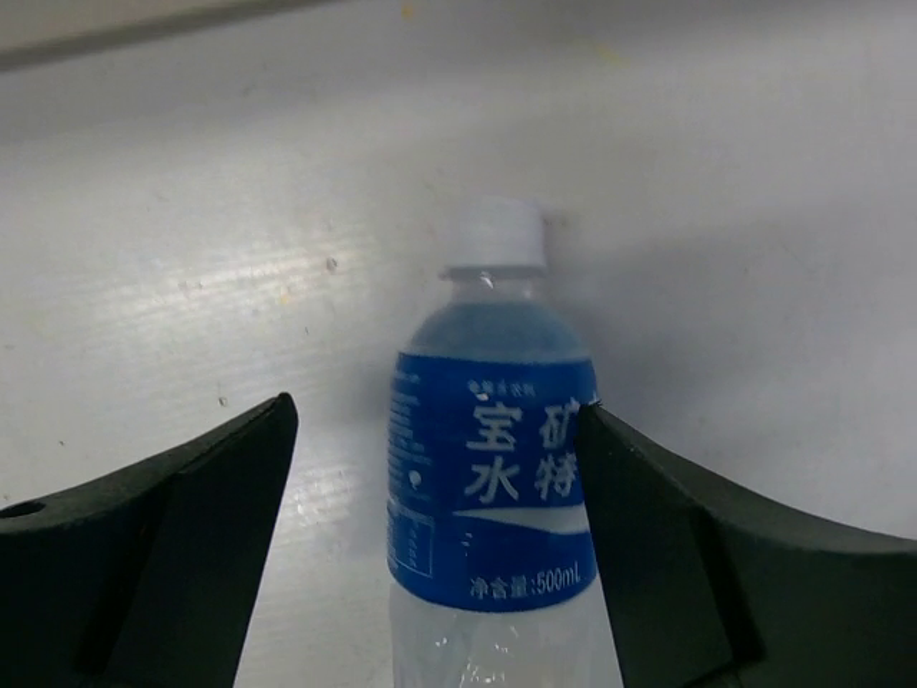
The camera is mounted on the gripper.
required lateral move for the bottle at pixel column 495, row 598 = right
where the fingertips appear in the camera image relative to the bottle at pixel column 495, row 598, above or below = above
